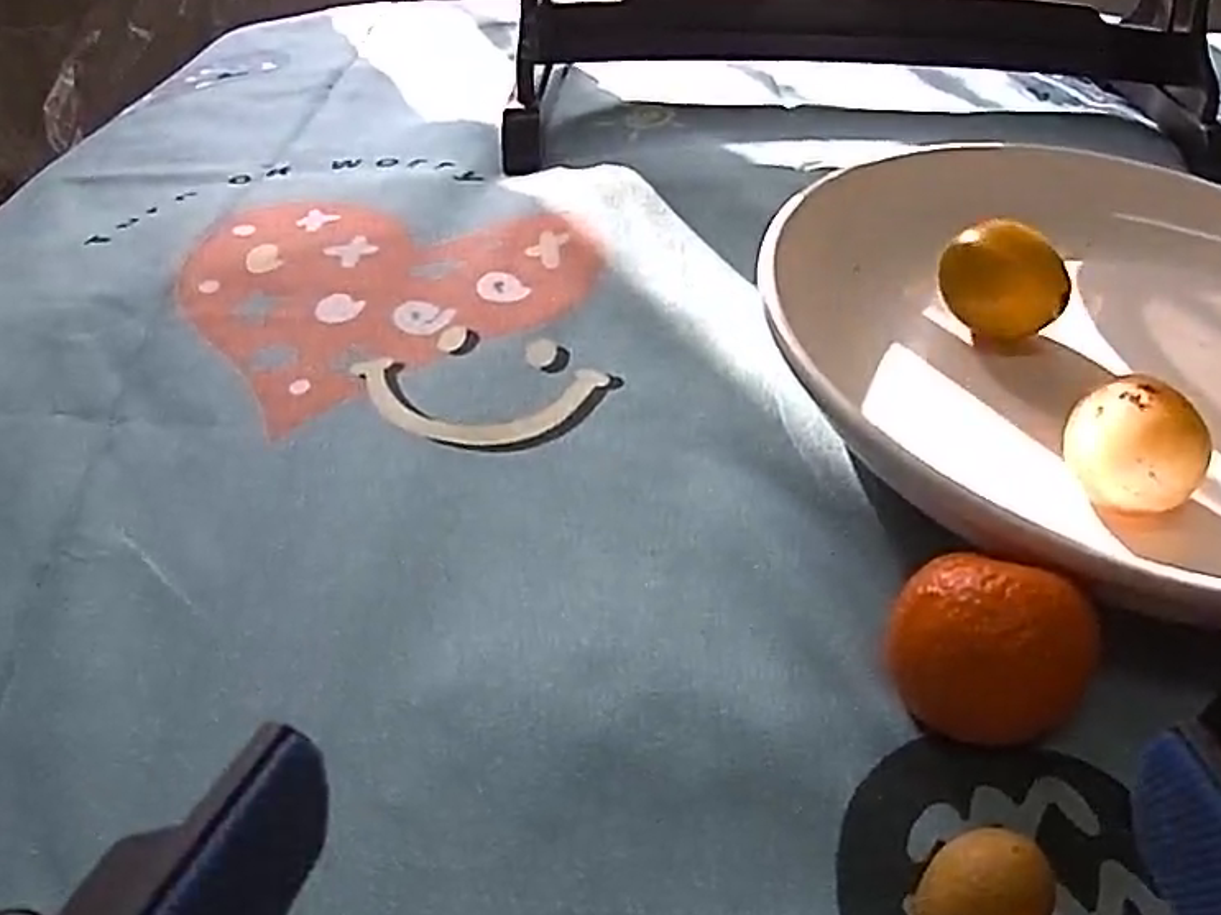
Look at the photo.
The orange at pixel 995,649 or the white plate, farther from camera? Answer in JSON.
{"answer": "white plate"}
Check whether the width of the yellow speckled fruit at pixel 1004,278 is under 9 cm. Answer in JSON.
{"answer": true}
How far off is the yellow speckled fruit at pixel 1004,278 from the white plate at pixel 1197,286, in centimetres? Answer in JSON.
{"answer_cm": 12.1}
